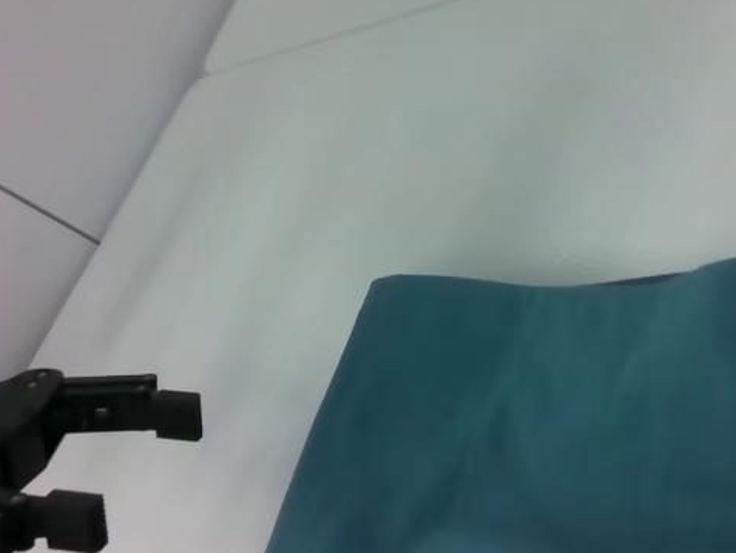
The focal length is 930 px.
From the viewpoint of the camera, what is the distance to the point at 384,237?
1.650 feet

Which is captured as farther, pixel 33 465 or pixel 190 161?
pixel 190 161

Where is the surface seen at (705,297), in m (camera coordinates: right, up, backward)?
(0.117, -0.007, -0.320)

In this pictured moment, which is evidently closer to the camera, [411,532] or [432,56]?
[411,532]

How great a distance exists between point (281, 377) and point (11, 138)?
44.8cm

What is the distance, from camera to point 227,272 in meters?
0.63

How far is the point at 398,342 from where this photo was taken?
0.43m

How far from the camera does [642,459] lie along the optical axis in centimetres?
30.8

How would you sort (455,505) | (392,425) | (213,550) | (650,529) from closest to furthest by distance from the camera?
(650,529) → (455,505) → (392,425) → (213,550)

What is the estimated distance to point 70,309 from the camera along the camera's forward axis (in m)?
0.83

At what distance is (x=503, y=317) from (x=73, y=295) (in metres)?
0.55

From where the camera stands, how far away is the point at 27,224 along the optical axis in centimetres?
84.5

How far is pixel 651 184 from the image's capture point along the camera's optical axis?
372mm

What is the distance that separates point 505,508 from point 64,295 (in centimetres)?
62.6

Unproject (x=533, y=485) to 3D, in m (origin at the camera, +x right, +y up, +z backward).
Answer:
(0.059, -0.075, -0.333)

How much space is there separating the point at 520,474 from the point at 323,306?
0.20m

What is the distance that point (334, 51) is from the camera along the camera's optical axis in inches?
26.67

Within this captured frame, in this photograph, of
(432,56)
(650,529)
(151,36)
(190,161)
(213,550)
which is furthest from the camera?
(151,36)

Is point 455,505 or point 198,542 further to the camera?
point 198,542

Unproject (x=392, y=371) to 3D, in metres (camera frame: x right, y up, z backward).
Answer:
(0.011, -0.042, -0.419)

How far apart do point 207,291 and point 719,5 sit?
37.7 centimetres

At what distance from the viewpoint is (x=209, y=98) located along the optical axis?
834 millimetres

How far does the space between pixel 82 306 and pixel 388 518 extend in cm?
50.6
